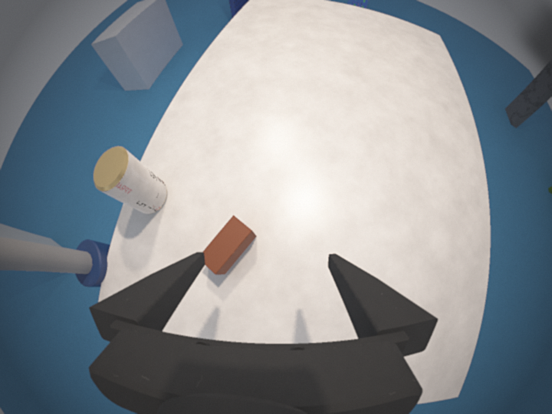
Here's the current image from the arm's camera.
Distance from the claw tips to the spot at (130, 239) is estimated at 29.2 centimetres.
To center on the can, the arm must translate left.
From the fingertips, the distance to the block comes to 11.7 centimetres.
